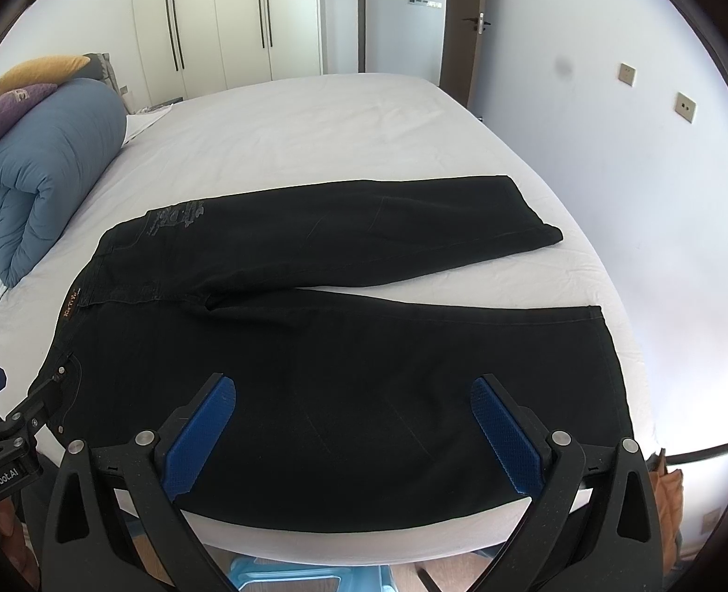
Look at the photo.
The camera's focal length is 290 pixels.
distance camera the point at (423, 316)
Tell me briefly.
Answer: In camera coordinates, the point at (423, 316) has a depth of 0.281 m.
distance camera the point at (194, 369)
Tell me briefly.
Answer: In camera coordinates, the point at (194, 369) has a depth of 0.250 m.
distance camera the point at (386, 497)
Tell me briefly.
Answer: In camera coordinates, the point at (386, 497) has a depth of 0.180 m.
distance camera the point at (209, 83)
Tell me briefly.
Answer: In camera coordinates, the point at (209, 83) has a depth of 1.876 m.
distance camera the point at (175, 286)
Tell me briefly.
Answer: In camera coordinates, the point at (175, 286) has a depth of 0.305 m.
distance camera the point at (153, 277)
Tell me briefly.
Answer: In camera coordinates, the point at (153, 277) has a depth of 0.321 m.
